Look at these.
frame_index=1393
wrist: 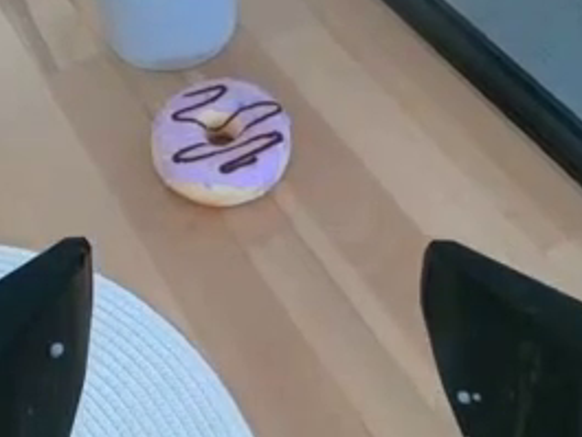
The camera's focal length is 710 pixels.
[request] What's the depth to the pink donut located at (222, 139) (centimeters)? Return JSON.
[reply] {"value_cm": 41.5}
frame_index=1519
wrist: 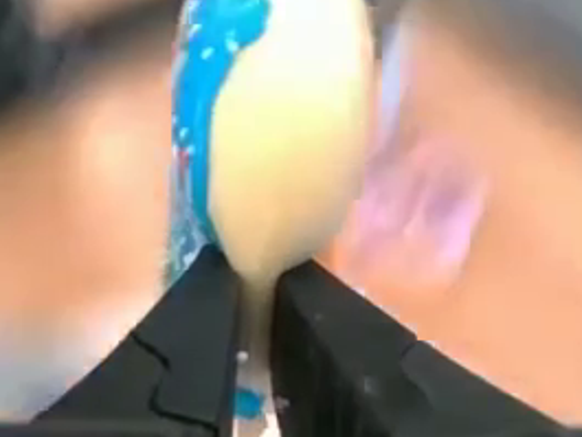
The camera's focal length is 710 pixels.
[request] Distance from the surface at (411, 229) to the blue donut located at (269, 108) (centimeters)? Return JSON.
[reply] {"value_cm": 37.3}
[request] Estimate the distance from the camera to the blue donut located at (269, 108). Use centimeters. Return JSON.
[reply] {"value_cm": 9.5}
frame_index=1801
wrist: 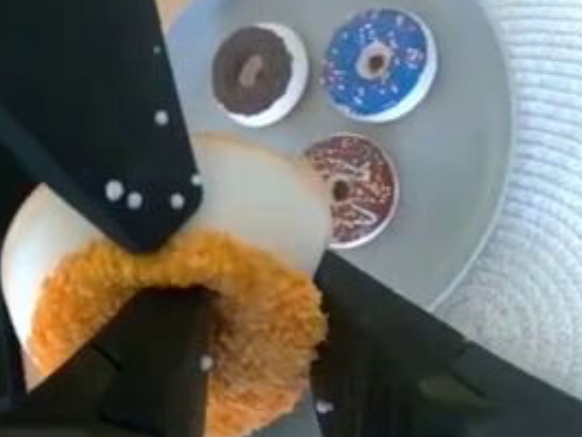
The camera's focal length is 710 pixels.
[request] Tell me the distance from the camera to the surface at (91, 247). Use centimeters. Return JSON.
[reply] {"value_cm": 9.0}
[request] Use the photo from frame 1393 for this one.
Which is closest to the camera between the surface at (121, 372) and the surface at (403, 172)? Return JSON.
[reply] {"value": "surface at (121, 372)"}
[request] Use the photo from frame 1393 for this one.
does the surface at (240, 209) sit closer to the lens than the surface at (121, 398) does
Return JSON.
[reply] {"value": false}
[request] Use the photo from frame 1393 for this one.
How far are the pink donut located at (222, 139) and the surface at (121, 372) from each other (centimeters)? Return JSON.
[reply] {"value_cm": 14.3}
